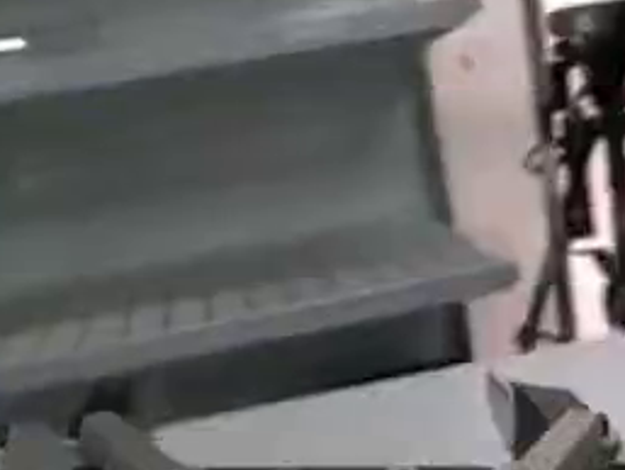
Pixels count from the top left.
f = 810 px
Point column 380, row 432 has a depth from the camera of 54 cm.
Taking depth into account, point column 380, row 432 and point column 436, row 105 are 95 cm apart.
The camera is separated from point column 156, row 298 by 120 cm.
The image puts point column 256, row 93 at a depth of 135 cm.
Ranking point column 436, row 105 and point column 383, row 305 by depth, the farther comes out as point column 436, row 105.
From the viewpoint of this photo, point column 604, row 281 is 130 cm away.
